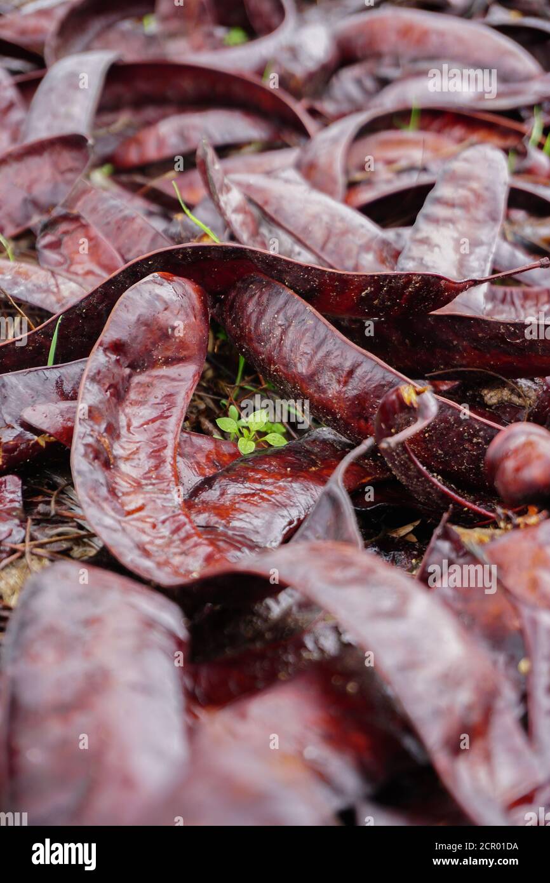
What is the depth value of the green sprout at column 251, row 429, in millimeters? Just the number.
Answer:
309
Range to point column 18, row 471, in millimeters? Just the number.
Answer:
290
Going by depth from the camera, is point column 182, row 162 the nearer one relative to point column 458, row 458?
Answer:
No.
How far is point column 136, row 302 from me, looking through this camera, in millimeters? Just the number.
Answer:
277
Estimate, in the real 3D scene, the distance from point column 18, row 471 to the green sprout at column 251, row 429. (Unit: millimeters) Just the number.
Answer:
66
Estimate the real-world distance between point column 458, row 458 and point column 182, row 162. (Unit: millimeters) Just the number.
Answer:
191
